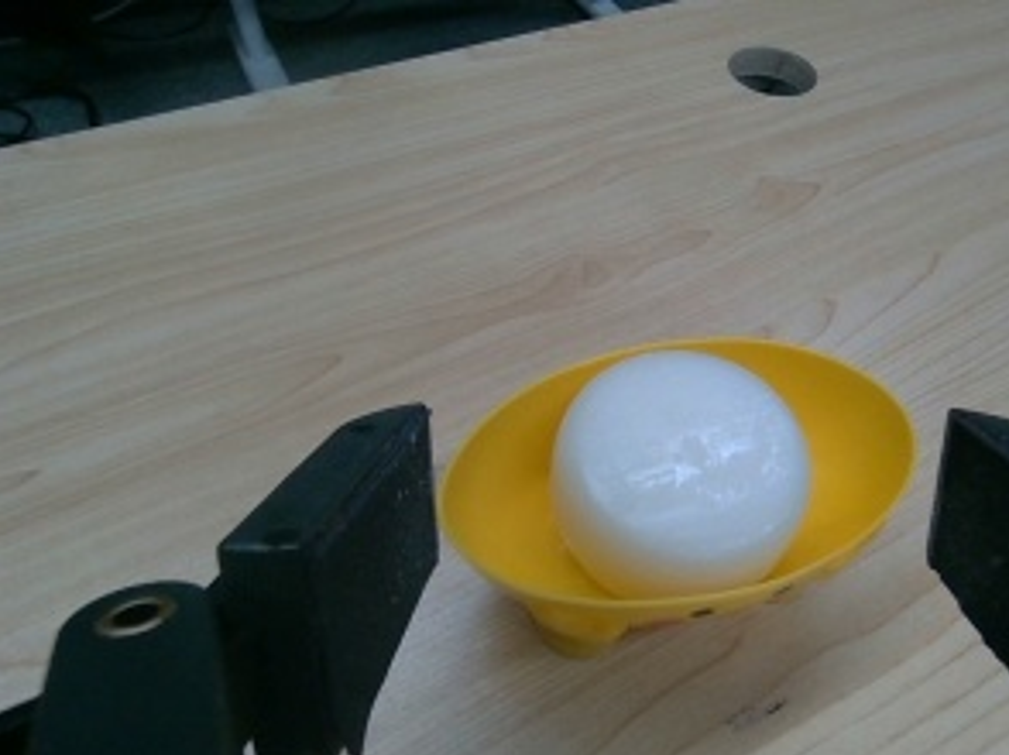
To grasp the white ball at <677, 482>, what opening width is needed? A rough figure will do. About 0.06 meters, judging by the image.
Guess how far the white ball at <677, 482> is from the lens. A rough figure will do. I'd say 0.18 meters.
